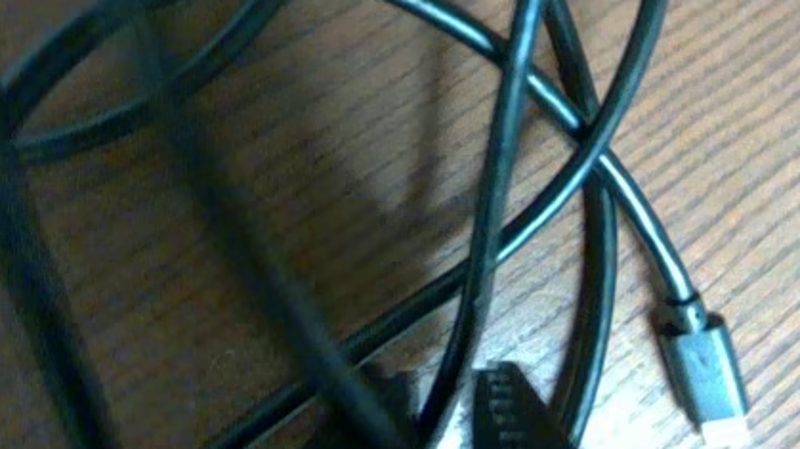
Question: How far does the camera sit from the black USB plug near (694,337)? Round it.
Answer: about 12 centimetres

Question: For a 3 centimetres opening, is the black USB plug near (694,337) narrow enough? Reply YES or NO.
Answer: YES

